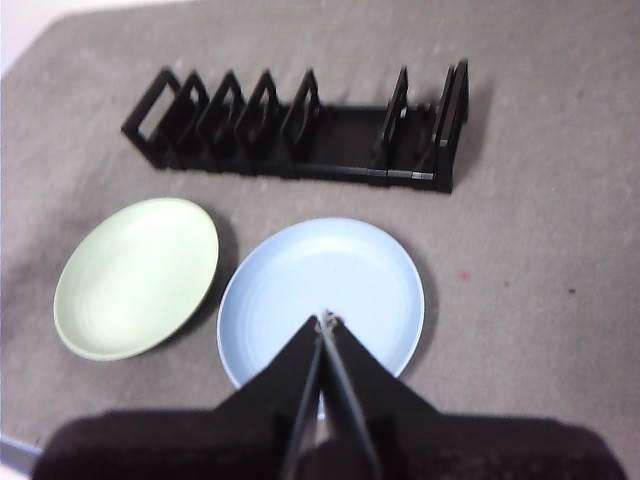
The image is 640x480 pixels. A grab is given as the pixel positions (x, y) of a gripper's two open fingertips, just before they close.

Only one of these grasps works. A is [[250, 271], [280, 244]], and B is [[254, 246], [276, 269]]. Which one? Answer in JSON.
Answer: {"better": "B", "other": "too_narrow"}

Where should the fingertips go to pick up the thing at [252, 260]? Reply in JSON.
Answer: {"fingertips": [[372, 260], [402, 239]]}

